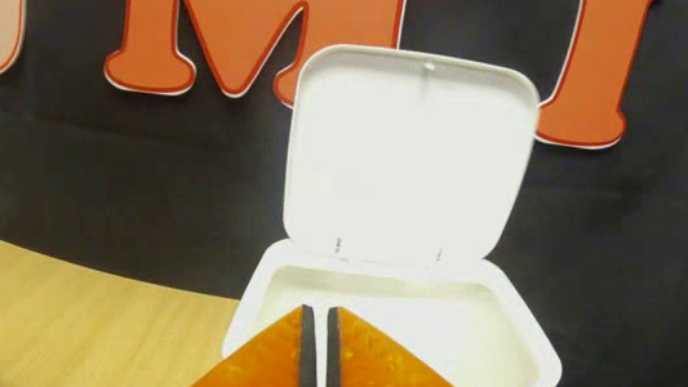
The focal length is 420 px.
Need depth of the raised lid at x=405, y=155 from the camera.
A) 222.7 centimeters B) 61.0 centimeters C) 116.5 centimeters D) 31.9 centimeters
D) 31.9 centimeters
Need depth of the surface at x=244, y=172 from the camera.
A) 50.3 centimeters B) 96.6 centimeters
A) 50.3 centimeters
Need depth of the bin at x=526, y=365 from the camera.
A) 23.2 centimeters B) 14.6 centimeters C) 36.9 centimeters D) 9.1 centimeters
A) 23.2 centimeters
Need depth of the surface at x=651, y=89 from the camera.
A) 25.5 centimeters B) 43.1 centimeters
B) 43.1 centimeters
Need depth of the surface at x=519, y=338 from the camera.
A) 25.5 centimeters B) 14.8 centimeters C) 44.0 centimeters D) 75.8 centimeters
A) 25.5 centimeters
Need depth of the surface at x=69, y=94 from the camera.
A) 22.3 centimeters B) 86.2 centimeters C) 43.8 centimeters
C) 43.8 centimeters
